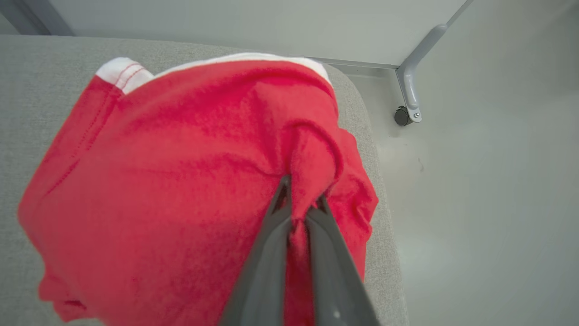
The estimated depth of pixel <517, 56> from the camera is 101.4 centimeters.
Looking at pixel <433, 202> and pixel <51, 53>, the camera sits closer to pixel <51, 53>.
Of pixel <523, 70> and the caster at <403, 115>, the more distant from the viewpoint is pixel <523, 70>.
Measured from the camera, pixel <93, 24> is 49.4 centimeters away.
Pixel <517, 56> and the caster at <403, 115> are 91.5 centimeters apart.
Pixel <516, 98> has a depth from the camera of 90.8 centimeters.
The z-distance from the camera to pixel <505, 179> is 73.5 centimeters.
